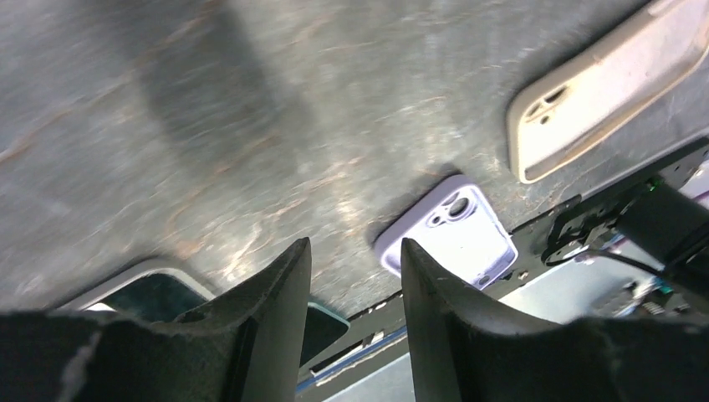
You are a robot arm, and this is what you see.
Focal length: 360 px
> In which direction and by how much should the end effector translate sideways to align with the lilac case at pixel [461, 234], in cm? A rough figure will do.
Right 8 cm
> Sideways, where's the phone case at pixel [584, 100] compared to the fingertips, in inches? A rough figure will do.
Right 6 in
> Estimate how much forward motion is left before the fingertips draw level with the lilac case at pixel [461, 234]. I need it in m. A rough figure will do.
0.07 m
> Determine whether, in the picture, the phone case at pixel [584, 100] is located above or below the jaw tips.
Above
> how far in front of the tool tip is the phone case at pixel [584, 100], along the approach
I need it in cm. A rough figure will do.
11 cm
